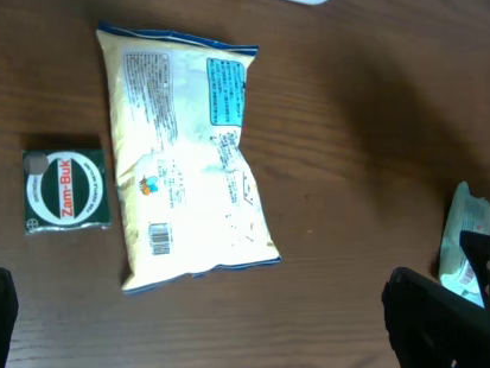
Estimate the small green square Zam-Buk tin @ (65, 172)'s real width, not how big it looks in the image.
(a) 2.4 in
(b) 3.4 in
a
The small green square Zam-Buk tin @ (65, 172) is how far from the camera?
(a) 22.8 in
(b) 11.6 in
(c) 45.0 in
b
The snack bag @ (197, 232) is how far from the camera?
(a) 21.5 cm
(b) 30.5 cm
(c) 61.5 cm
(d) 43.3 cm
b
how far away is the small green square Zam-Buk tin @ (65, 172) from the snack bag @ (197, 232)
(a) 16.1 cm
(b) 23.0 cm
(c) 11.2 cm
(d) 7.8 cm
c
